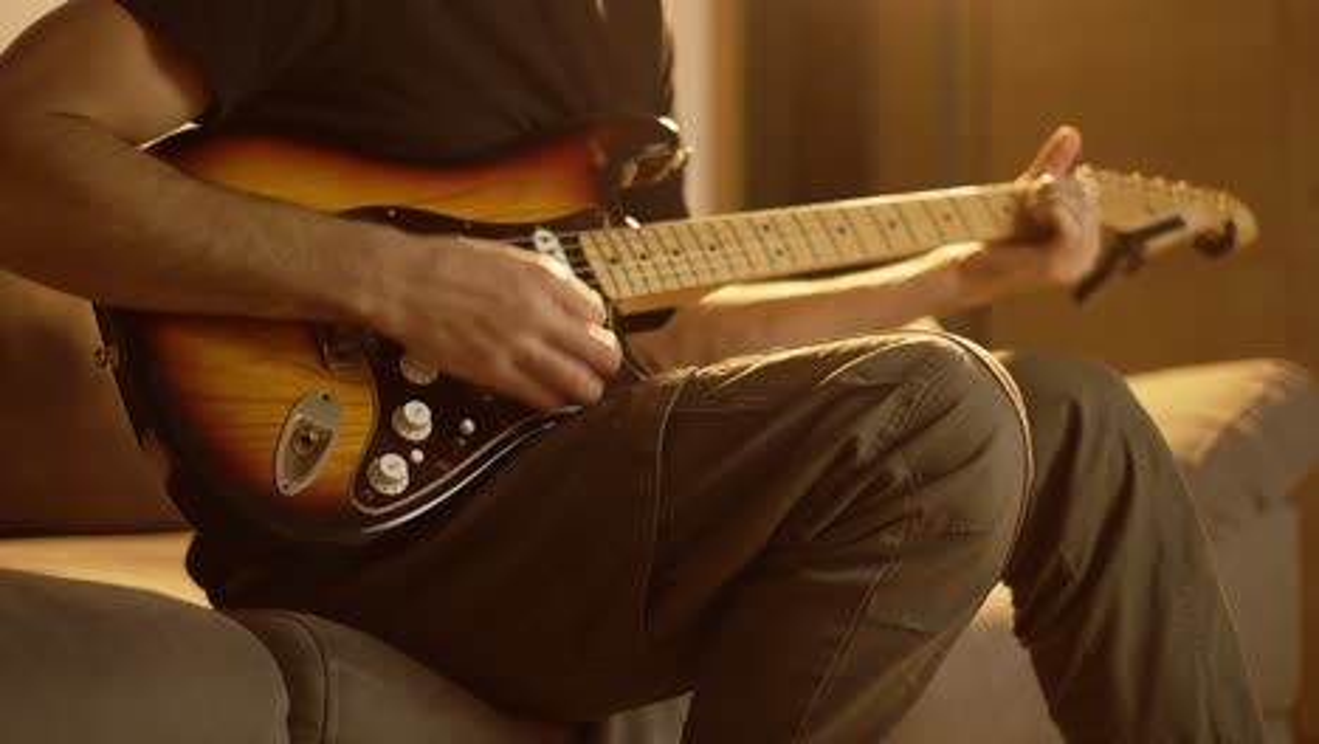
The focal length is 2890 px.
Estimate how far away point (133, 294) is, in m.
2.073
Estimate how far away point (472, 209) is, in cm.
222.6
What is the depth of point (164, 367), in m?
2.083
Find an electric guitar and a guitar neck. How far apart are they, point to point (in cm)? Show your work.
Electric guitar: pixel (536, 195), depth ≈ 226.9 cm
Guitar neck: pixel (790, 240), depth ≈ 243.8 cm
Offset in the image plane ≈ 20.9 cm
Depth offset = 243.8 − 226.9 = 16.9 cm
Total distance = √(offset in the image plane² + depth offset²) = √(20.9² + 16.9²) = 26.9 cm
